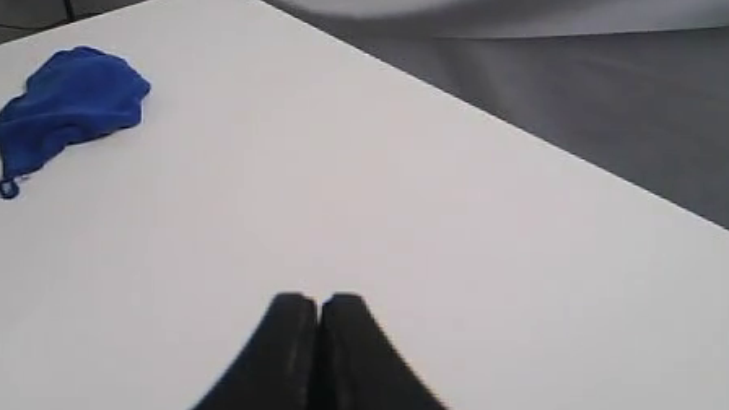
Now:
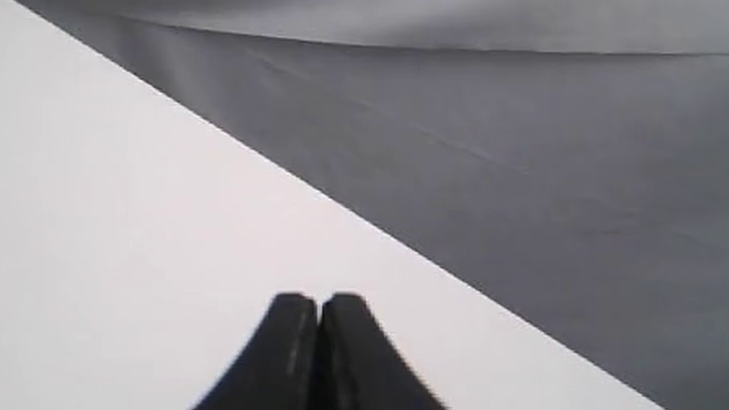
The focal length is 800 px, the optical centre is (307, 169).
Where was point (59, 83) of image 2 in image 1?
[386, 111]
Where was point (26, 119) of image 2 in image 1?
[360, 148]
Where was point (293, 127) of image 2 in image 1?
[632, 127]
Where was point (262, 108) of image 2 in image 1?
[594, 110]
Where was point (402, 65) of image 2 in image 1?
out of view
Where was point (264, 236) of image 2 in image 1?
[602, 247]
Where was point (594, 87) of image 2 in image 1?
out of view
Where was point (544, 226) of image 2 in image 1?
out of view
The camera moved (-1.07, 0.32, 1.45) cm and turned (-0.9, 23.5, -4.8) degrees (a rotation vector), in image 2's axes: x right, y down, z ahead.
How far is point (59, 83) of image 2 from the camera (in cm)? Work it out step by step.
In image 1: (386, 111)
Lens distortion: small
With the camera's turn undone = (386, 111) rotated by (0.9, -23.5, 4.8) degrees = (55, 88)
Disparity in y = 88 - 83 = 5 px, too small to triangulate
Estimated depth ≈ 78.5 cm
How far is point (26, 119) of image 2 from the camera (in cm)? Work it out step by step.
In image 1: (360, 148)
Lens distortion: small
With the camera's turn undone = (360, 148) rotated by (0.9, -23.5, 4.8) degrees = (23, 124)
Disparity in y = 124 - 119 = 5 px, too small to triangulate
Estimated depth ≈ 71.9 cm
